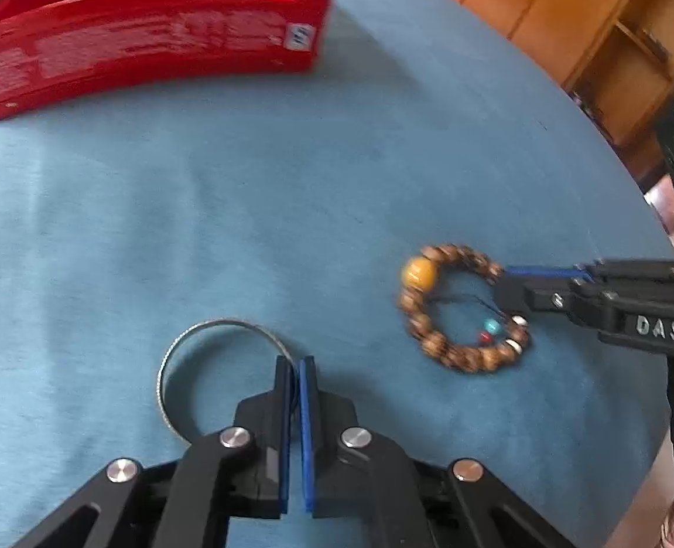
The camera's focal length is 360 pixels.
Ranking the spot at (15, 410) and the spot at (330, 16) by depth, the farther comes out as the spot at (330, 16).
The photo places the spot at (575, 170) at a depth of 31.8 centimeters.
Of the spot at (72, 440) and the spot at (104, 308), the shallower in depth is the spot at (72, 440).
Seen from the camera, the spot at (86, 327) lies at a depth of 10.9 centimeters.
The spot at (154, 138) has a depth from the camera of 16.0 centimeters.
